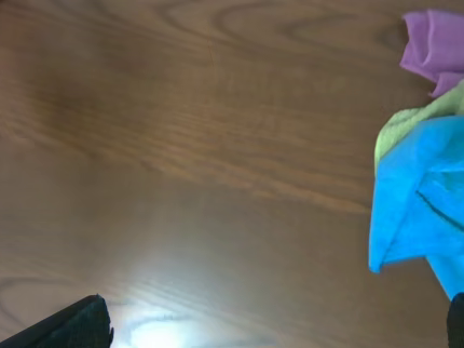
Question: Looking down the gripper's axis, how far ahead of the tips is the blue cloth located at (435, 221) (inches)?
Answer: Approx. 11 in

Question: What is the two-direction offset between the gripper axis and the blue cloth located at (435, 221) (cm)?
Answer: Right: 19 cm, then down: 13 cm

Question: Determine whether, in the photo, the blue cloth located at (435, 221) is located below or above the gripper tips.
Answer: Above

